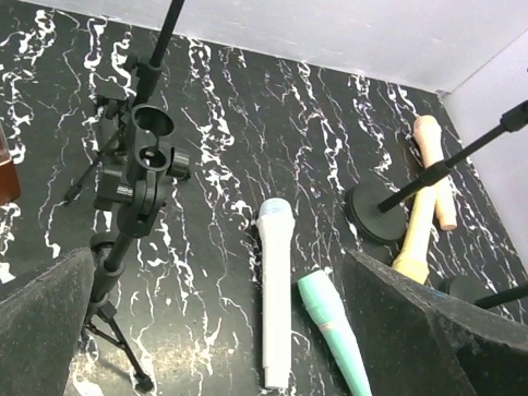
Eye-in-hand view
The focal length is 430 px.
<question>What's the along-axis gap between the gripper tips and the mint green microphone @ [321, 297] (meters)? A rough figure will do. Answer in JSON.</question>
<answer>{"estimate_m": 0.17}</answer>
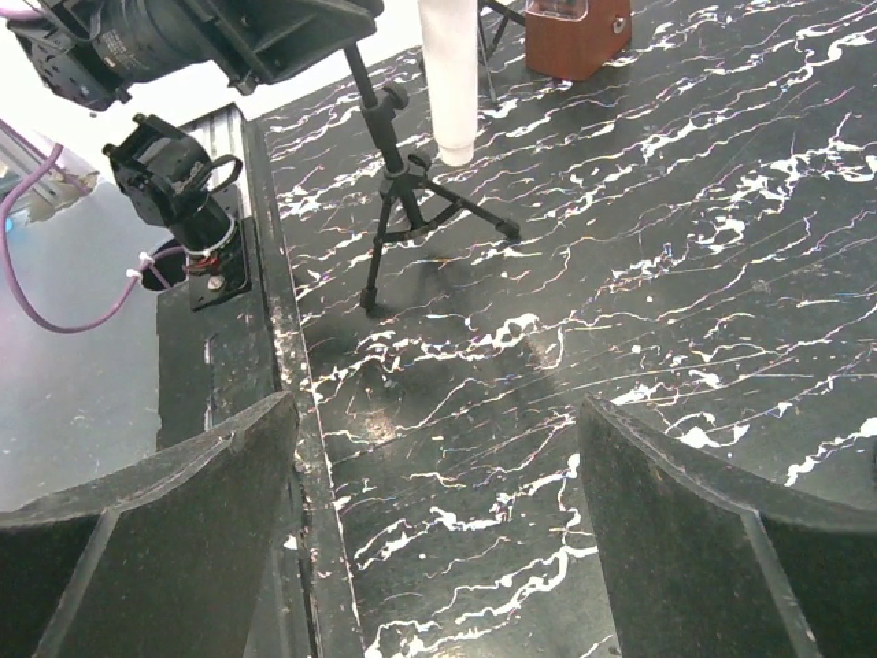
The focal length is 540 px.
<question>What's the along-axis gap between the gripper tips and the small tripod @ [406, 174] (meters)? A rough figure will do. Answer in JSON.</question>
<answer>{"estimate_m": 0.31}</answer>
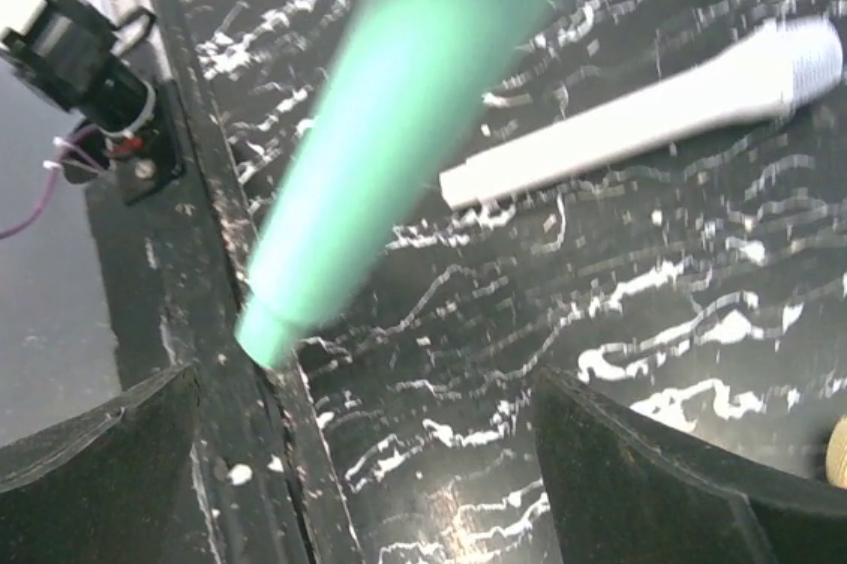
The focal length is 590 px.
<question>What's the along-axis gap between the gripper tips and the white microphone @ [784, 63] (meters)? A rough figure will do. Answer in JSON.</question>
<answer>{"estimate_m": 0.23}</answer>
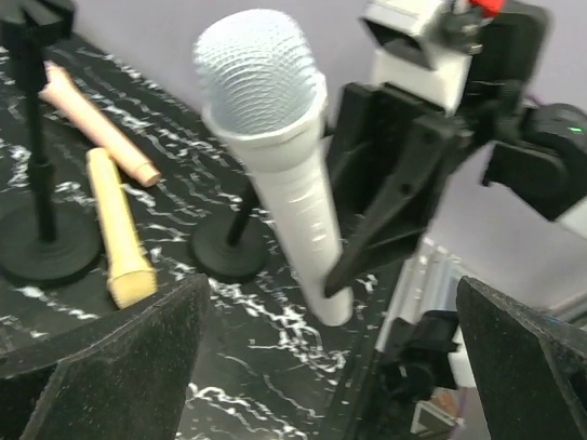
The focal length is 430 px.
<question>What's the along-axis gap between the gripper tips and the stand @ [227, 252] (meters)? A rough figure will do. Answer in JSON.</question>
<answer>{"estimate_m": 0.26}</answer>
